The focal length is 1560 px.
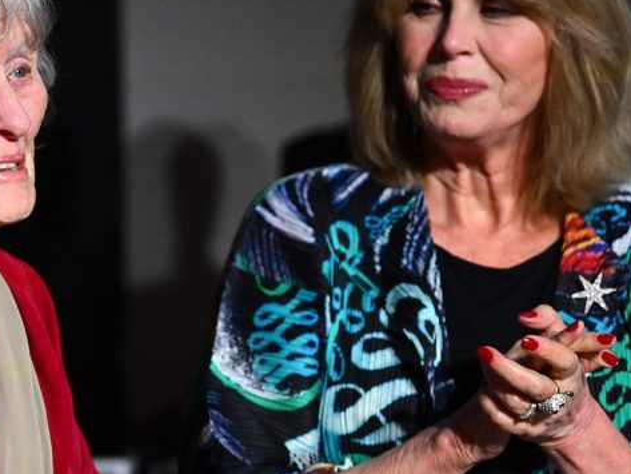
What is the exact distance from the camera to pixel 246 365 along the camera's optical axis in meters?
2.11

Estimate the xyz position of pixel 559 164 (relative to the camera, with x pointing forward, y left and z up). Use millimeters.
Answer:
(2267, -348, 103)

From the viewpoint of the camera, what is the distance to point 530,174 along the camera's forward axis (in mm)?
2313

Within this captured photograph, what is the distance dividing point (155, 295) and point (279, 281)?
291 centimetres

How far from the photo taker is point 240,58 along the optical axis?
505cm

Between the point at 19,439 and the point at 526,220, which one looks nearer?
the point at 19,439

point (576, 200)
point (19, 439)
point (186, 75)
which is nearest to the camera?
point (19, 439)

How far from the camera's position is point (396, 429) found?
211 centimetres

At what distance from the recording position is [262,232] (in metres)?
2.18

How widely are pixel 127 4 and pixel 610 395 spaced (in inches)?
125

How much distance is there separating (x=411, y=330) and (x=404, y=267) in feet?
0.32

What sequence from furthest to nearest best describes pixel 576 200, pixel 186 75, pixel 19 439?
pixel 186 75
pixel 576 200
pixel 19 439

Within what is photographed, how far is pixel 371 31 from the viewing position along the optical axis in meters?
2.37

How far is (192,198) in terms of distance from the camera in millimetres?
5013

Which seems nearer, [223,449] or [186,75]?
[223,449]

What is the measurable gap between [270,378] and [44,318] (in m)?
0.32

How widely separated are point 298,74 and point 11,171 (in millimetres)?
3241

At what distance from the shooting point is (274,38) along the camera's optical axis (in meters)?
5.05

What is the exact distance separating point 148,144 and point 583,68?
289 centimetres

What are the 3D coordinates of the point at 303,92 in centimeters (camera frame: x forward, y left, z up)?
(507, 4, 47)

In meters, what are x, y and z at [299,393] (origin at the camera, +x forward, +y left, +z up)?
(2.10, 0.02, -0.21)

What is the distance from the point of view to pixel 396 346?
7.00ft

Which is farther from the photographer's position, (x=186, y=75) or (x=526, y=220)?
(x=186, y=75)
